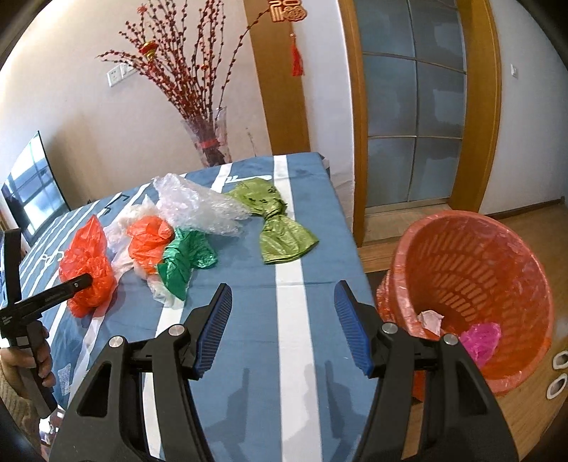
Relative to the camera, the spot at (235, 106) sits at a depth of 74 cm.
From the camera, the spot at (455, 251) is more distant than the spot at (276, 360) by 14 cm.
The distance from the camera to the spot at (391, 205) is 142 cm.
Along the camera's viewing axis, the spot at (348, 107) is 76 cm out.
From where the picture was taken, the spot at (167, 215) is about 22 cm away.
